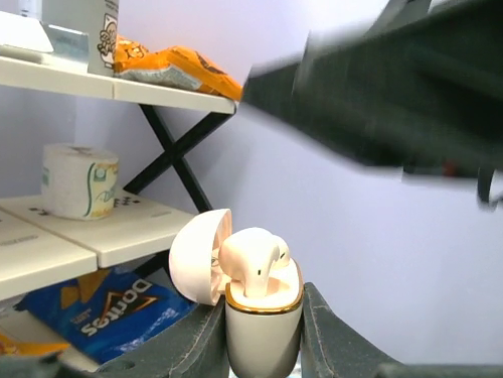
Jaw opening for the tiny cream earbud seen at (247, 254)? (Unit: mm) 16 mm
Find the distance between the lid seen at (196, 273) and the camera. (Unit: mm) 105 mm
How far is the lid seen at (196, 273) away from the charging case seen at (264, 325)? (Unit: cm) 2 cm
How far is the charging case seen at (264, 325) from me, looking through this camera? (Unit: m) 0.11 m
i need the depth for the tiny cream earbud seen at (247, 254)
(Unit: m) 0.11 m
